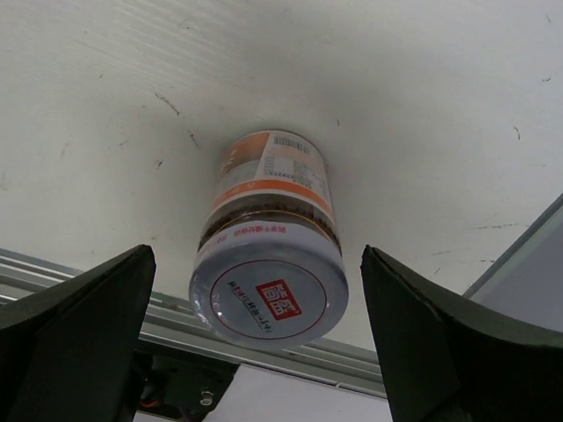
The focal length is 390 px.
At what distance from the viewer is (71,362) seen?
8.7 cm

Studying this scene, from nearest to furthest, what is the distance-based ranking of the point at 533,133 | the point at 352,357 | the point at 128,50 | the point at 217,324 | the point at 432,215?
the point at 217,324 → the point at 128,50 → the point at 533,133 → the point at 432,215 → the point at 352,357

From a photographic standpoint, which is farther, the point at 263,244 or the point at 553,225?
the point at 553,225

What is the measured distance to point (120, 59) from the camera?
187 millimetres

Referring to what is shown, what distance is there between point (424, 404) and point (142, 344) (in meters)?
0.27

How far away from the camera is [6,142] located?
0.21m

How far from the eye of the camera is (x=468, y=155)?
0.22 meters

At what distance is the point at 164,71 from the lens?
0.19m

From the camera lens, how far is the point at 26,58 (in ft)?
0.61

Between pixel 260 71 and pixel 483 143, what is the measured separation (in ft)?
0.42

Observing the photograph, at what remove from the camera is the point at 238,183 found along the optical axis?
0.17m

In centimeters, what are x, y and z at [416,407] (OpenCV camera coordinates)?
(3.2, 4.7, 9.4)

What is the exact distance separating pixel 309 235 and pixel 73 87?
0.15 m

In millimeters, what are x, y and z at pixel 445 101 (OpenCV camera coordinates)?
(84, -56, 201)

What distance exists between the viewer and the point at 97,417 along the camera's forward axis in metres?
0.10

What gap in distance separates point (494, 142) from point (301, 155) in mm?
110

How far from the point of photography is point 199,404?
14.31 inches

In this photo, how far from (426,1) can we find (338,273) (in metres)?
0.13

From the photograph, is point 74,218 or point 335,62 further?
point 74,218

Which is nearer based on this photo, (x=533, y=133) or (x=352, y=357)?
(x=533, y=133)

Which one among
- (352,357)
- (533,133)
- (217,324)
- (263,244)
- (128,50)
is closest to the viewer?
(263,244)

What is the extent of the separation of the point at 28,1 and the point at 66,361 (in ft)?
0.55

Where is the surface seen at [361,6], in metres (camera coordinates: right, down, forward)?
(0.036, -0.092, 0.175)
